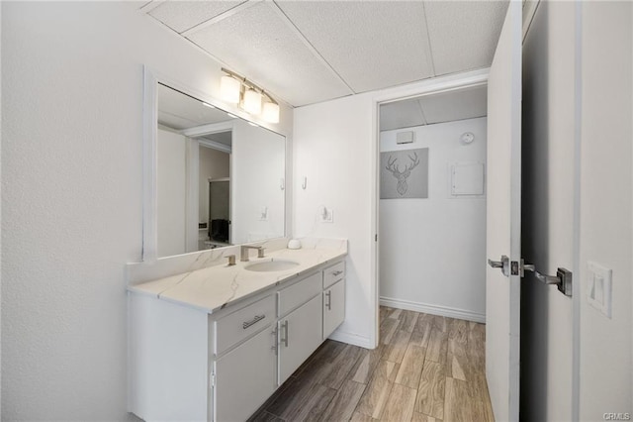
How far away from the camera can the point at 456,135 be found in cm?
281

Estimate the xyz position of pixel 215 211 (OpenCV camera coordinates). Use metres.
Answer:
(-0.70, 0.00, 1.81)

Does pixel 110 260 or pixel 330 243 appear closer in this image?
pixel 110 260

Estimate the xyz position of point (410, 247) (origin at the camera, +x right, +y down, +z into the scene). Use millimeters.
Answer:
(1114, 426, 3088)

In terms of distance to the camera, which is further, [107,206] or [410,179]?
[410,179]

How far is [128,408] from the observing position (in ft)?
4.16

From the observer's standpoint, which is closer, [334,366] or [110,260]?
[110,260]

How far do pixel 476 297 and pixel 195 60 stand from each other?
322 cm

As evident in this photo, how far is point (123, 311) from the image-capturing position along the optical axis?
1.26m

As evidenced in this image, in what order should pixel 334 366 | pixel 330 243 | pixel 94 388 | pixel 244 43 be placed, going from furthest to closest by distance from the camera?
pixel 330 243, pixel 334 366, pixel 244 43, pixel 94 388

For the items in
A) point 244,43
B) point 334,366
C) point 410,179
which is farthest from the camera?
point 410,179

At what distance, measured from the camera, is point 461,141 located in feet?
9.13

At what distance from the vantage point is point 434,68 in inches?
72.0

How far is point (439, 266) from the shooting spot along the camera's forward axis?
2.92m

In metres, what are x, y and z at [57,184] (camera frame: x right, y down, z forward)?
(-1.04, -0.11, 1.05)

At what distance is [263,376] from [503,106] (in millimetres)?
1739

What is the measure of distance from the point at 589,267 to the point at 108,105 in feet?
6.06

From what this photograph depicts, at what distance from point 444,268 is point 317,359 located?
67.5 inches

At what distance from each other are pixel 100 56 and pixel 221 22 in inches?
23.3

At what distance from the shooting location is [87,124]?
3.72ft

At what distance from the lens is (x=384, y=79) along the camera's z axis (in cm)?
198

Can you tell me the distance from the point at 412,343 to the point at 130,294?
2.18m

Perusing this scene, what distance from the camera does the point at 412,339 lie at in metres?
2.38
